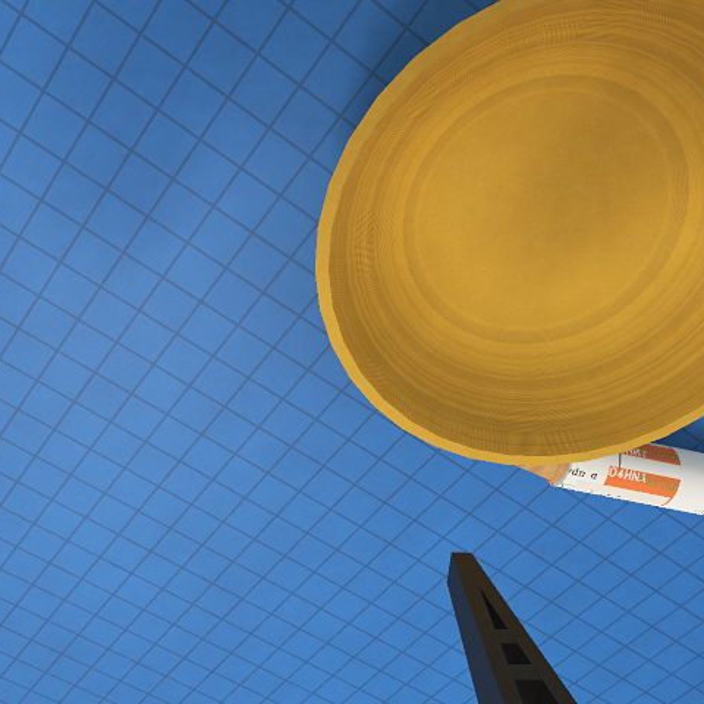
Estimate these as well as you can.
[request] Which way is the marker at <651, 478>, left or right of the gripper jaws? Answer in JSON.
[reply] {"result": "right"}
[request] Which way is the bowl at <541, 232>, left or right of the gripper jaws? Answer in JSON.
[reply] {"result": "right"}
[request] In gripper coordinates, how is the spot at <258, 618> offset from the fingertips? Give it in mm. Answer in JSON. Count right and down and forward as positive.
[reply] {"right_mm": 10, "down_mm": 98, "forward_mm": 81}
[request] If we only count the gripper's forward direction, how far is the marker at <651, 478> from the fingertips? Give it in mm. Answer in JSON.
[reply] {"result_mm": 60}
